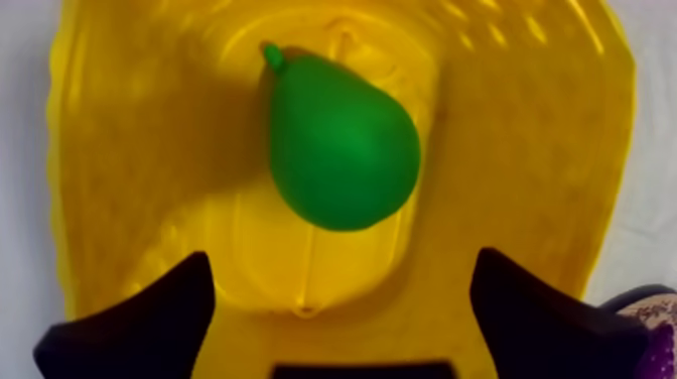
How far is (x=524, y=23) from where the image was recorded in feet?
0.441

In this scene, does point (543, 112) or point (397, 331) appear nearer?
point (543, 112)

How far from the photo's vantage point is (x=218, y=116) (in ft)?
0.596

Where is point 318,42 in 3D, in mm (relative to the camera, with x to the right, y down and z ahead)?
(-9, -73, 180)

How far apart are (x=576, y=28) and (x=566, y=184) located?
6.2 centimetres

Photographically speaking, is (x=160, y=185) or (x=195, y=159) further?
(x=195, y=159)

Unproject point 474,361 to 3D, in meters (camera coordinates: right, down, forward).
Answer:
(0.069, 0.086, 0.177)

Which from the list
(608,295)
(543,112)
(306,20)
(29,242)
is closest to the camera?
(543,112)

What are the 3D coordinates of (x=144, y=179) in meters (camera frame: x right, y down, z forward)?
(-0.079, -0.005, 0.146)

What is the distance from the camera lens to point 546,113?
0.470ft

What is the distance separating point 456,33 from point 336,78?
6.9cm

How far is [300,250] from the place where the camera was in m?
0.220

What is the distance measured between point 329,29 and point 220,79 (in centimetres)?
5.8

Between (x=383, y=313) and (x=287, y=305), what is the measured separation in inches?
2.33

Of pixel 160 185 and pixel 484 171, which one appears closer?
pixel 160 185

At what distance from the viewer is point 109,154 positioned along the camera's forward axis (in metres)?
0.119

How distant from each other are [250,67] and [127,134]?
7.3 cm

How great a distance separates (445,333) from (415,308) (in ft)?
0.091

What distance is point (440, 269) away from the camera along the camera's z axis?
21.0 cm

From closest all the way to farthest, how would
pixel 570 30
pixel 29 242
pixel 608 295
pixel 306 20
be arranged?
1. pixel 570 30
2. pixel 306 20
3. pixel 29 242
4. pixel 608 295

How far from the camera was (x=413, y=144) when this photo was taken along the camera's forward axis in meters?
0.151

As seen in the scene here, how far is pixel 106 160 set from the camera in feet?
0.387

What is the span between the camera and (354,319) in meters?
0.235
